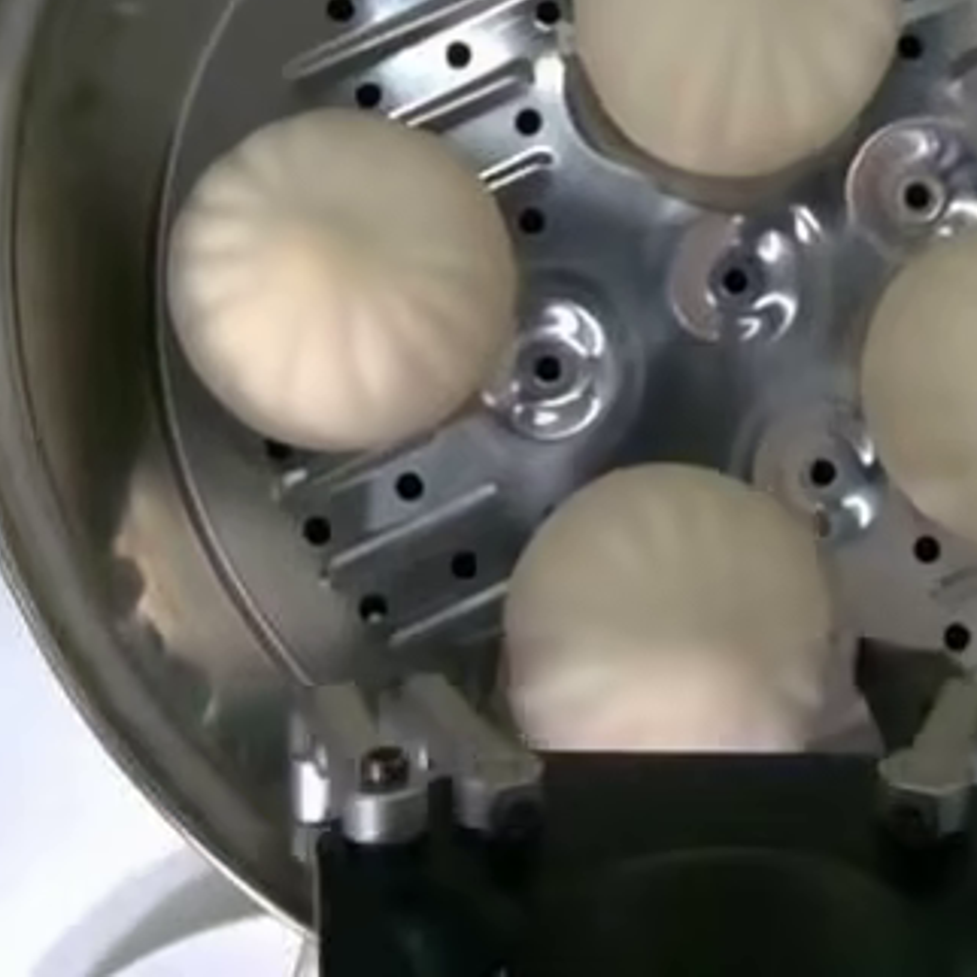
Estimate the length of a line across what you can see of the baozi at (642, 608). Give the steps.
Real span ~ 7.8 cm
Endpoints: (505, 608), (835, 608)
Apparent span = 835 - 505 = 330 px
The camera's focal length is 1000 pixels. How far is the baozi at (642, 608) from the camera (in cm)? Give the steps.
Distance = focal length * real span / apparent span = 1000 * 7.8 / 330 = 23.6 cm
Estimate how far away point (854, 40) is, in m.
0.215
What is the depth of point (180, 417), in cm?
23.0
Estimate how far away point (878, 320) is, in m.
0.232
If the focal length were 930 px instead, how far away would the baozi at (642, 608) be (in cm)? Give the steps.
Distance = focal length * real span / apparent span = 930 * 7.8 / 330 = 22.0 cm
